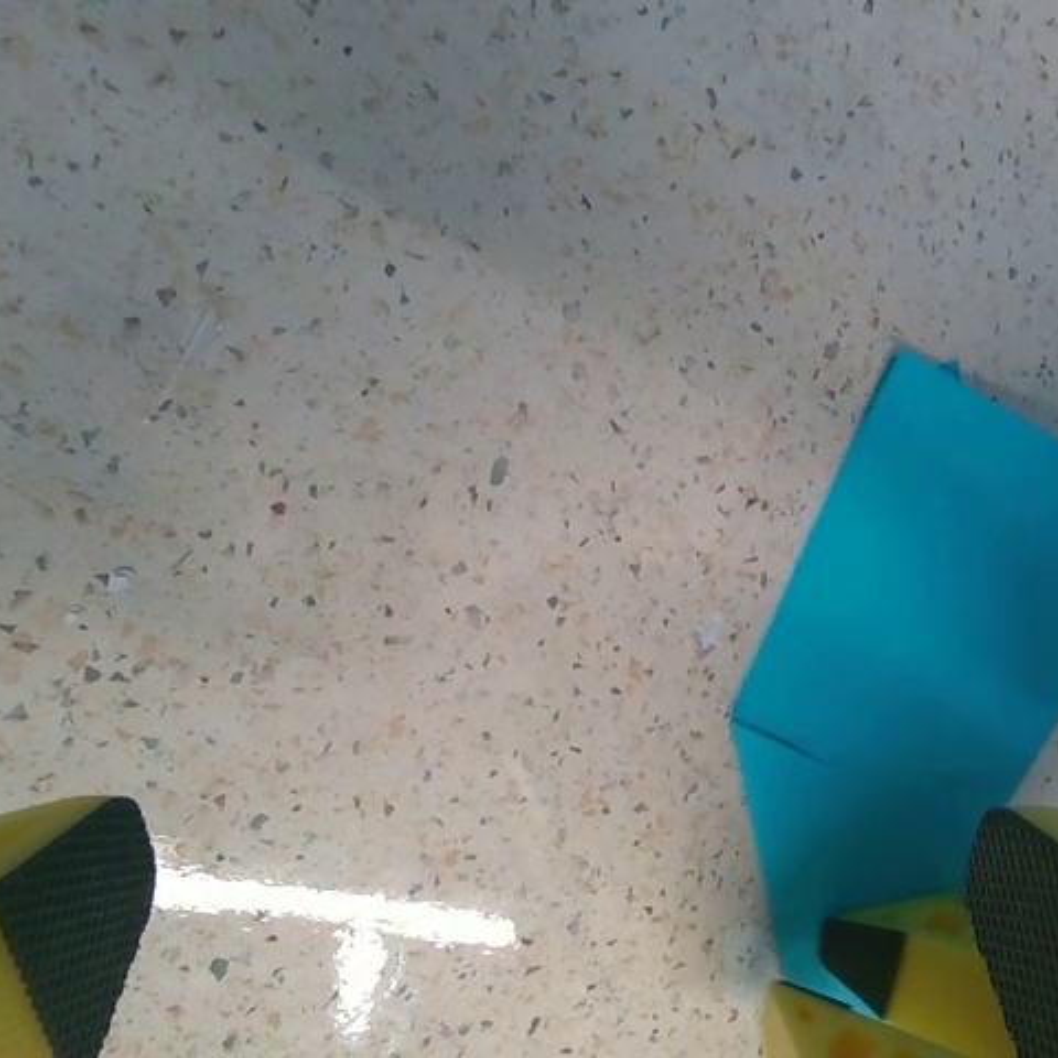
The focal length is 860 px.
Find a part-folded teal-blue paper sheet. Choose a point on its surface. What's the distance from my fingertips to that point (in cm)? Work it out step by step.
Where the fingertips would meet: pixel (558, 843), depth ≈ 9.3 cm
Part-folded teal-blue paper sheet: pixel (975, 560), depth ≈ 22.9 cm
Ahead = object depth - fingertip depth = 22.9 - 9.3 = 13.6 cm
Right of the fingertips ≈ 11.4 cm
Down from the fingertips ≈ -2.5 cm
Total distance = √(ahead² + right² + down²) = √(13.6² + 11.4² + (-2.5)²) = 17.9 cm
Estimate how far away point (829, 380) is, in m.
0.20
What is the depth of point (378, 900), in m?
0.17
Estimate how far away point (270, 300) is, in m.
0.14
